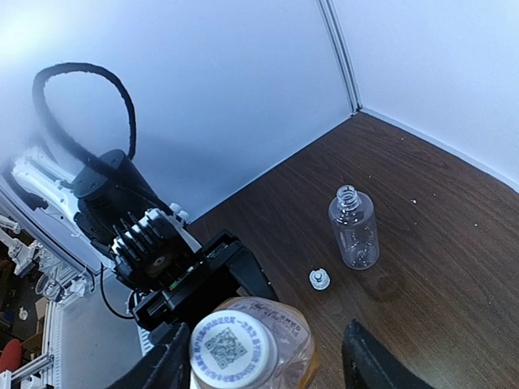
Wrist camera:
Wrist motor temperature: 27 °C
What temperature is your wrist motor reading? My wrist motor is reading 27 °C.
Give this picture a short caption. Robot arm and bottle at a dark table
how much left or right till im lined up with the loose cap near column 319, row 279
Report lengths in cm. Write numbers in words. Right: nine centimetres.
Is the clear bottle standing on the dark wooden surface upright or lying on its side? The clear bottle is standing upright.
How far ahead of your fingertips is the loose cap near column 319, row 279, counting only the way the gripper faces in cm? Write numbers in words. Twenty-nine centimetres.
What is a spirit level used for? A spirit level is used to check whether a surface is perfectly horizontal or vertical.
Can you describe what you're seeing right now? I see a dark wood-look tabletop with a clear bottle and a small white piece on it, a black and white robot arm on the left, and a white-topped object with a square pattern close to my black gripper fingers.
